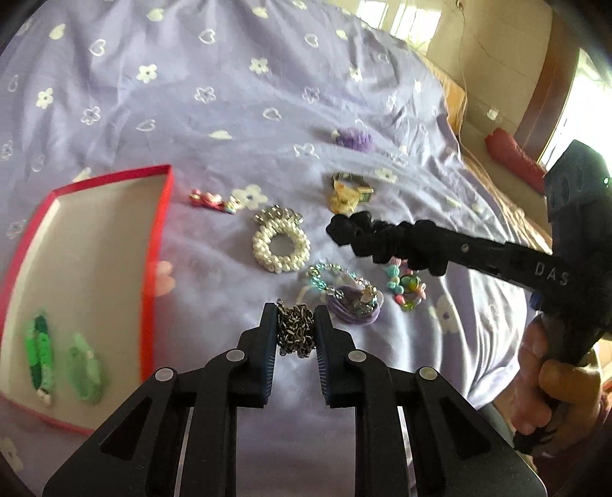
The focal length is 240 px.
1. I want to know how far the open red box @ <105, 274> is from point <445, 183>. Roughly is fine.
~74 cm
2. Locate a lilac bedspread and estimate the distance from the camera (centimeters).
<214, 126>, 35 cm
